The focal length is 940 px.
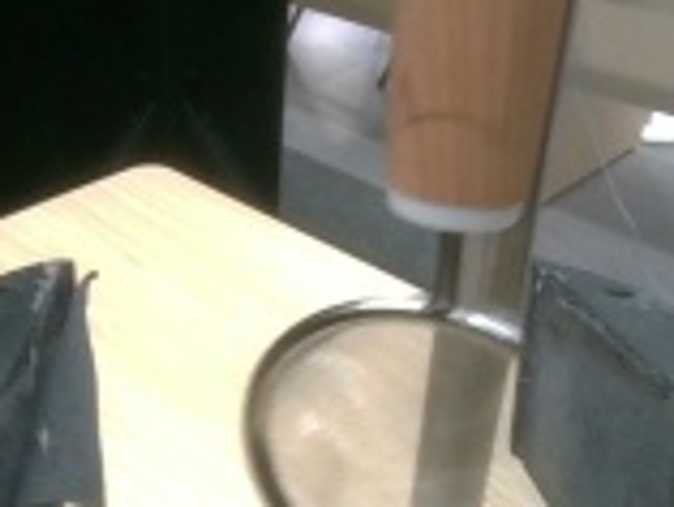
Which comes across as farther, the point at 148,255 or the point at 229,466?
the point at 148,255

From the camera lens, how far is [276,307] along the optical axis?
58.7cm

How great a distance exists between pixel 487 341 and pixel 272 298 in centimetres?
45.7

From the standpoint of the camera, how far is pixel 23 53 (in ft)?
4.005

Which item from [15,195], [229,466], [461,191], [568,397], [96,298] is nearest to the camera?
[568,397]

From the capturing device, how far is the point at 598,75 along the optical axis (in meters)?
1.874

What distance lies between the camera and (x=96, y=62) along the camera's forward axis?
1315mm

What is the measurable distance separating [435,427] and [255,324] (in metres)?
0.417

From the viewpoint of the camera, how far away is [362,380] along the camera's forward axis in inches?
6.32

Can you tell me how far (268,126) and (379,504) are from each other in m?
1.466

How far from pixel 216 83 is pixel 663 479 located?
1448 millimetres

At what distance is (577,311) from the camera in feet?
0.312

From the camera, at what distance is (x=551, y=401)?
101 millimetres

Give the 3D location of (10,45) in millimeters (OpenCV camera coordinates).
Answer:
(-435, -278, 1200)

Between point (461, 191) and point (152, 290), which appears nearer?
point (461, 191)

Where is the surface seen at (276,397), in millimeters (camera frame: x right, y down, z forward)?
(-11, 25, 165)

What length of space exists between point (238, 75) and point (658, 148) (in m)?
1.391

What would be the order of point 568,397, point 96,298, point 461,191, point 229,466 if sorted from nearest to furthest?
point 568,397
point 461,191
point 229,466
point 96,298

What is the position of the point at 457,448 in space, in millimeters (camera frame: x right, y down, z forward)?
(19, 32, 158)

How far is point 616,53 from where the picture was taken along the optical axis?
183.4 cm

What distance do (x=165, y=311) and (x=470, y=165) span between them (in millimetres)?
459

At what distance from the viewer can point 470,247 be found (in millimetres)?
139

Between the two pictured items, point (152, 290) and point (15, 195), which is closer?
point (152, 290)
